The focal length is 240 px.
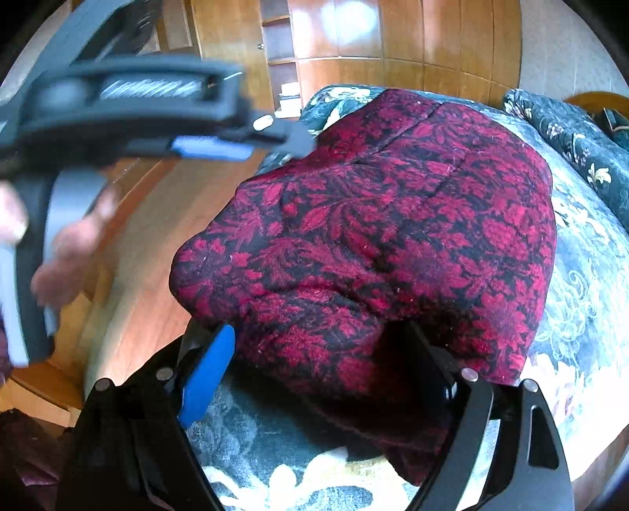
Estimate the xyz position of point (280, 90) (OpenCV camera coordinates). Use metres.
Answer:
(-0.302, -1.572, 1.774)

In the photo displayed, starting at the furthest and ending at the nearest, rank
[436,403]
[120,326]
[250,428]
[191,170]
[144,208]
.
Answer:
[191,170]
[144,208]
[120,326]
[250,428]
[436,403]

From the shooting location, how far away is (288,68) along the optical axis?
1.554m

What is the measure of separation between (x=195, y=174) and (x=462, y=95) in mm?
2406

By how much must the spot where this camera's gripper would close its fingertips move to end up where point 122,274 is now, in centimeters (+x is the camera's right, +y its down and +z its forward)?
(-107.3, 2.3, 90.6)

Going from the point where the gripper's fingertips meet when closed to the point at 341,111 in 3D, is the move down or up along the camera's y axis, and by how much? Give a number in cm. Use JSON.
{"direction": "up", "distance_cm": 39.1}

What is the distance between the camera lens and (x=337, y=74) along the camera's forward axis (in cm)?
151.0

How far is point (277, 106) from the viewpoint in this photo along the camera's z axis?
6.262ft

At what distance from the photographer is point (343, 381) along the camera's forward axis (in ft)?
0.299

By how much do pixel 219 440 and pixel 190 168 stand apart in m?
2.165

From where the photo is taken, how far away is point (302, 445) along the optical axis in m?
0.090

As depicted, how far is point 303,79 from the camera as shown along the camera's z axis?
1.569m

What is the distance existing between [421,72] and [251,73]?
1.658 metres

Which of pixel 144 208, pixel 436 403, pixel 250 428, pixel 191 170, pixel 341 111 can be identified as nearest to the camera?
pixel 436 403

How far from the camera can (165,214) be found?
1341 mm

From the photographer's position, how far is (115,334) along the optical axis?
0.799 meters

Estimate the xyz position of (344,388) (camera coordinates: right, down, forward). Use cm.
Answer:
(1.3, 5.2, 9.0)

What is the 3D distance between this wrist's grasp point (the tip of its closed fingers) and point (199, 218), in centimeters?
133.6

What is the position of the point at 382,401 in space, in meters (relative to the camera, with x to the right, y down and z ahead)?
(0.028, 0.056, 0.084)

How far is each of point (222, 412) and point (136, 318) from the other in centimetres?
108.6

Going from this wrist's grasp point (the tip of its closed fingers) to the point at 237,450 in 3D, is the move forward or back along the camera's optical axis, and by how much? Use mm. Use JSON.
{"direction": "back", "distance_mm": 41}

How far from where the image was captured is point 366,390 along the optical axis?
3.45 inches

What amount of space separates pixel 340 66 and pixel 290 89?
0.491m

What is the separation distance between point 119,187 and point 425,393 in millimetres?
2004

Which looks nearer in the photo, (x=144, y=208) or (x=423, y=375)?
(x=423, y=375)

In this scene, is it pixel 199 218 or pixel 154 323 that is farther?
pixel 199 218
